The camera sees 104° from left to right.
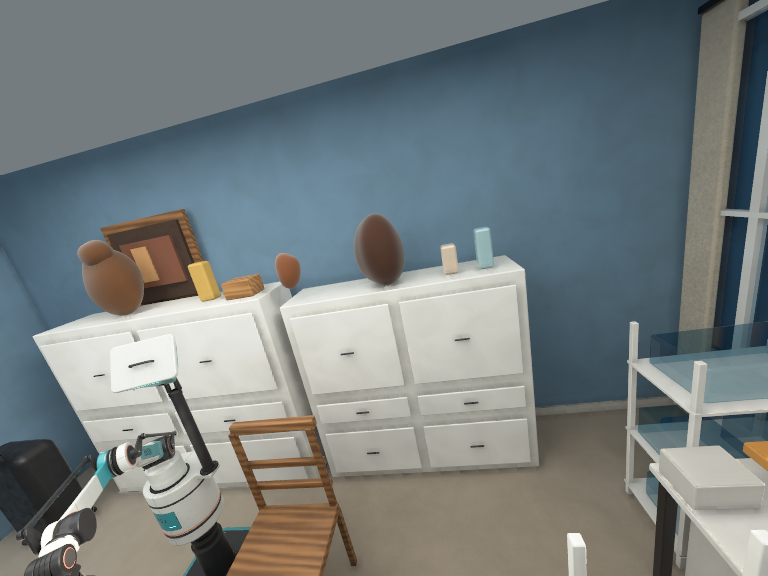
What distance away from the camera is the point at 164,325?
7.261 ft

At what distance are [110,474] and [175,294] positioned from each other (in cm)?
186.6

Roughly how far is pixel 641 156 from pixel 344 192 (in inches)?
82.91

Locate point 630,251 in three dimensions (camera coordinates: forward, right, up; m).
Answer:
(2.248, 1.845, 0.273)

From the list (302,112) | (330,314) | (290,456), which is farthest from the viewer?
(290,456)

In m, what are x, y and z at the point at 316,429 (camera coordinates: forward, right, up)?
(2.605, -0.585, -1.227)

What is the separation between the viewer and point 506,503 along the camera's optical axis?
205.2cm

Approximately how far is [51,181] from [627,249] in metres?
4.790

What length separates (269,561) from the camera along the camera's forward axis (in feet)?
5.002

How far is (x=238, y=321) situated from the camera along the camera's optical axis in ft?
6.881

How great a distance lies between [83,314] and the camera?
3.015 metres

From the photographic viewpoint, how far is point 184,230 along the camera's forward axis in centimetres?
253.2

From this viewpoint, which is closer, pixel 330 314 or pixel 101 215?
pixel 330 314

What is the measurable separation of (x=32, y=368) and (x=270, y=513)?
10.124 ft

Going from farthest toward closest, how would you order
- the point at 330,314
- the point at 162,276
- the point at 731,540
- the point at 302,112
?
1. the point at 162,276
2. the point at 302,112
3. the point at 330,314
4. the point at 731,540

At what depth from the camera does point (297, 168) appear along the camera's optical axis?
2353 millimetres

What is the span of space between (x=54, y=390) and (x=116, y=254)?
200.7 centimetres

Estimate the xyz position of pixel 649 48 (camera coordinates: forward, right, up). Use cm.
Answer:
(188.7, 166.8, 150.4)

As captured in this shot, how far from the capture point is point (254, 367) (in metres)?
2.197

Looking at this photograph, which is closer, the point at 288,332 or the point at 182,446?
the point at 288,332

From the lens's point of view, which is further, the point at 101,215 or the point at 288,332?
the point at 101,215

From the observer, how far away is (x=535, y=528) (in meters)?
1.874

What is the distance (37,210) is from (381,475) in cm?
385.5
